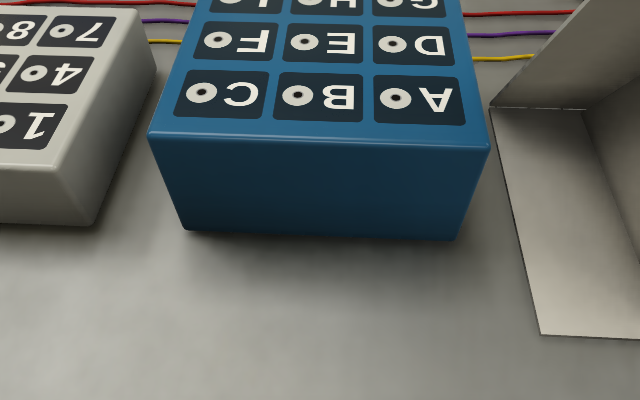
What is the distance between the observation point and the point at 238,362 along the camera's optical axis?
27.1 cm

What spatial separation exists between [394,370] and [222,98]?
0.580 ft

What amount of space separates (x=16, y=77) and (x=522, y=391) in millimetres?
370

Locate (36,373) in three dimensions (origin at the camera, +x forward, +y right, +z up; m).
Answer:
(0.268, -0.156, -0.095)

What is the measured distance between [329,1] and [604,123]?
21.4 centimetres

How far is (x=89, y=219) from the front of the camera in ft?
1.055

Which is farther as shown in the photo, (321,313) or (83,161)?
(83,161)

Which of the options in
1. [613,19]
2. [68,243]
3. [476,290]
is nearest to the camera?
[613,19]

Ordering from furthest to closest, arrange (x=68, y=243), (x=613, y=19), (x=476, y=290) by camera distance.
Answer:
(x=68, y=243) → (x=476, y=290) → (x=613, y=19)

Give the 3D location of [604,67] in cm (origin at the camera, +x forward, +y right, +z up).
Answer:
(31.0, 18.0, 8.4)

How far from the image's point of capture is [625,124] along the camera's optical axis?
0.324 meters

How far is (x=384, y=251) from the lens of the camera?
314 millimetres

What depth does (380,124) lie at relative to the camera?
10.09 inches

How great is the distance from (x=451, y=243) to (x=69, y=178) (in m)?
0.241

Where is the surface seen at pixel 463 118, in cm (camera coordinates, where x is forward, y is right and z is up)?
(25.9, 7.6, 4.3)

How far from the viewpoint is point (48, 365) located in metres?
0.271

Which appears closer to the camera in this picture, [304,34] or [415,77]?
[415,77]

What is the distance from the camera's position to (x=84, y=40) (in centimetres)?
35.6

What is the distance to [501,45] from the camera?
447 mm

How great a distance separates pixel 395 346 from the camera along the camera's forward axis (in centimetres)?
27.6

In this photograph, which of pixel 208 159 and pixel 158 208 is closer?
pixel 208 159

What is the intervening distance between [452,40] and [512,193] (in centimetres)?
11.3

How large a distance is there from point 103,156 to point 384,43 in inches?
7.99
